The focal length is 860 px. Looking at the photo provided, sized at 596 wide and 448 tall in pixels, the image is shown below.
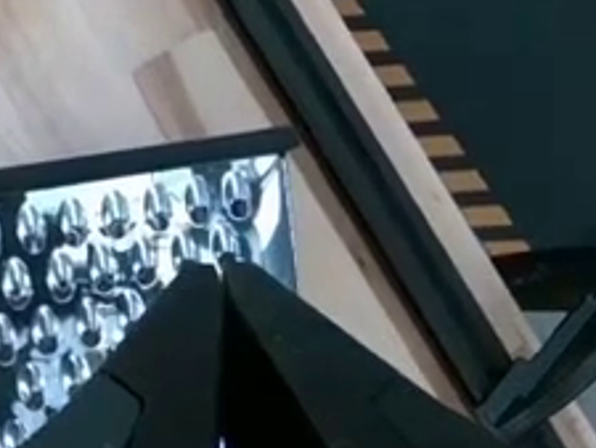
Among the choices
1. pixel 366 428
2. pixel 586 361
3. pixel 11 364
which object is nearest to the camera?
pixel 366 428

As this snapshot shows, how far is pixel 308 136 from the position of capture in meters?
0.367

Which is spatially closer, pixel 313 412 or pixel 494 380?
pixel 313 412

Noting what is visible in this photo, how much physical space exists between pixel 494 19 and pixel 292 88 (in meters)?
1.139

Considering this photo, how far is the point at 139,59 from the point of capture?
1.136ft

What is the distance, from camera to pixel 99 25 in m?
0.341

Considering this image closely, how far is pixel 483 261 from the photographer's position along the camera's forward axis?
38.0 centimetres

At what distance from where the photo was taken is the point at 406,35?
1.360 m

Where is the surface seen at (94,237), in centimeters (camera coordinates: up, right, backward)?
(-0.4, -6.2, -25.8)

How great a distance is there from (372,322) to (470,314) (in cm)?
3.8

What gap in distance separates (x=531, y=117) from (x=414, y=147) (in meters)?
1.096

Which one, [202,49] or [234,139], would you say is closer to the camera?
[234,139]

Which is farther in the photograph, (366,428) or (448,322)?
(448,322)

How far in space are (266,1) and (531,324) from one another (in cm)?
18.5

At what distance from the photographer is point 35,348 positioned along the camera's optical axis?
254 mm

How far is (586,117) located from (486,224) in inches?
10.05

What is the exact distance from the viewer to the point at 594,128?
4.802 ft

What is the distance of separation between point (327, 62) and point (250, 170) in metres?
0.098

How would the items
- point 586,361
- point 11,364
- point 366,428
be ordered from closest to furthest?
point 366,428 < point 11,364 < point 586,361

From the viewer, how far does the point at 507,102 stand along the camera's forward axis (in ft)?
4.627

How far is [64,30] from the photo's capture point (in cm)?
33.6

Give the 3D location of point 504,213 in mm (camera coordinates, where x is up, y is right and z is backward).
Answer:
(19, 304, -1390)

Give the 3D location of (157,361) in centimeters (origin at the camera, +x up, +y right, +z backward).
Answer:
(-1.2, -1.3, -7.7)
